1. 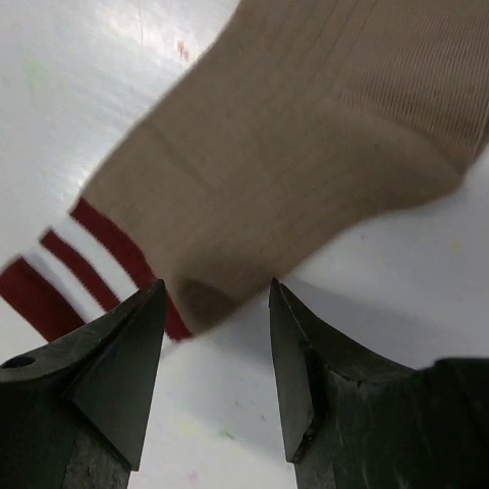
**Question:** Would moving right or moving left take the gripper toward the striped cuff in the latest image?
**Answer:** left

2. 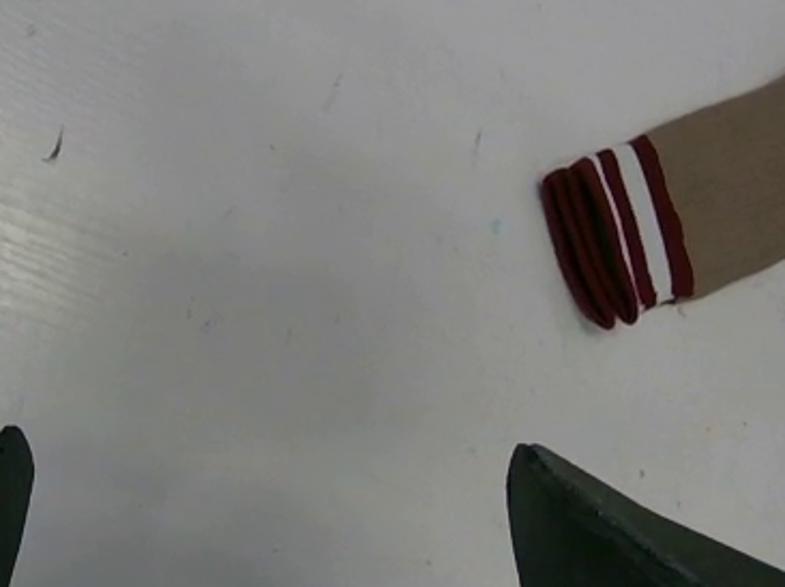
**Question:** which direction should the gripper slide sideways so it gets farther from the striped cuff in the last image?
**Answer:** left

